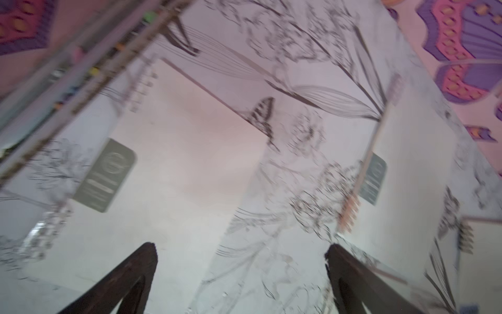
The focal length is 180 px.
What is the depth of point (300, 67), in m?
0.239
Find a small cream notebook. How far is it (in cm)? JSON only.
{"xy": [197, 147], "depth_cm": 19.4}
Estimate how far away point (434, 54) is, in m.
0.321
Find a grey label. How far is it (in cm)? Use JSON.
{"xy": [100, 185], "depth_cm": 16.4}
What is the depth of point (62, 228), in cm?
15.6
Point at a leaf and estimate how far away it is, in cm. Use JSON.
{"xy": [337, 102], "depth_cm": 25.6}
